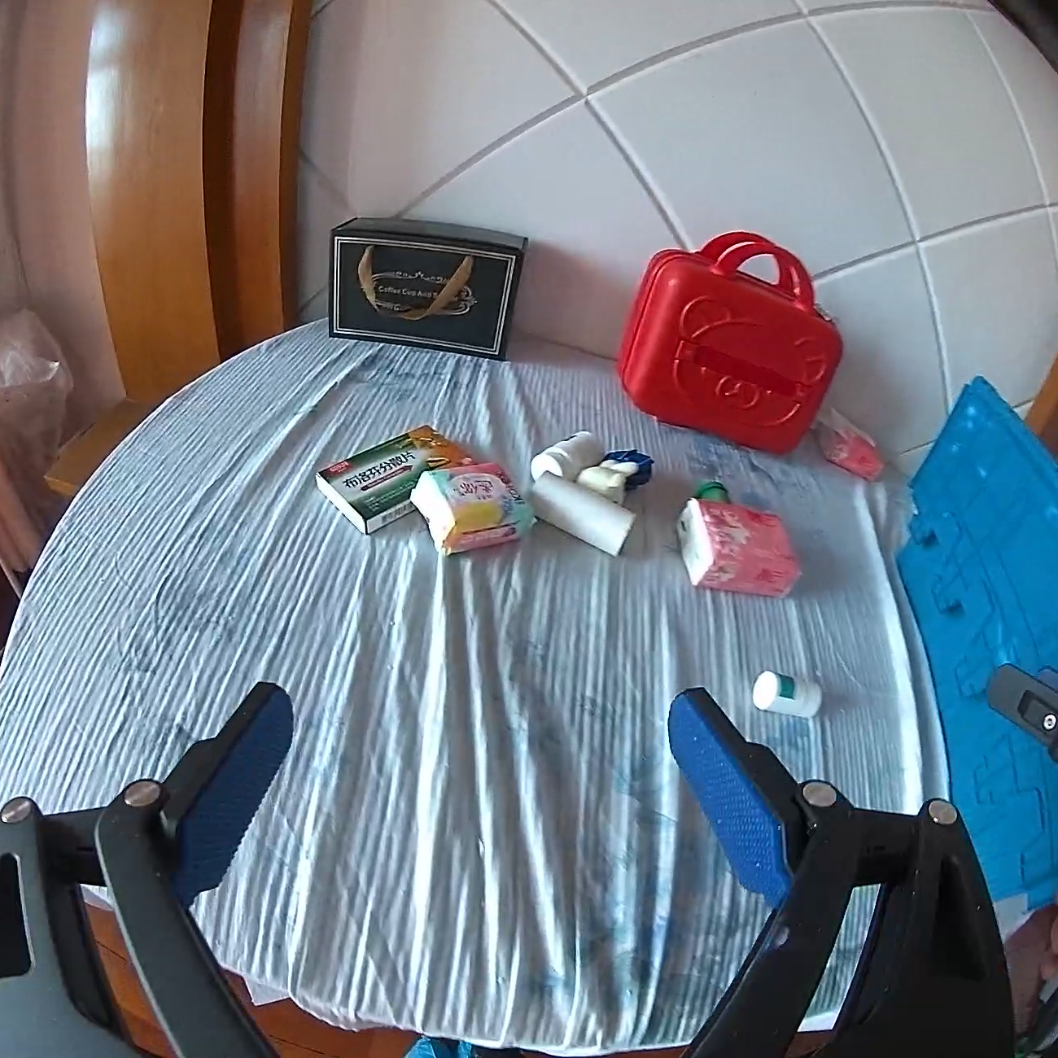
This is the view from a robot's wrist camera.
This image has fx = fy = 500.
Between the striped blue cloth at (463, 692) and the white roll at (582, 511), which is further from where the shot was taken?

The white roll.

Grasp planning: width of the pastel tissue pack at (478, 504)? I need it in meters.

0.088 meters.

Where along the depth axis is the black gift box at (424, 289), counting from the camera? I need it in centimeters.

64.0 centimeters.

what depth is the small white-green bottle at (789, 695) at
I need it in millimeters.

353 millimeters.

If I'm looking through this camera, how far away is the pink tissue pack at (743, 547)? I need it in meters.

0.438 meters.

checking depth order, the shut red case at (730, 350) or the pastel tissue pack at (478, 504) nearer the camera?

The pastel tissue pack.

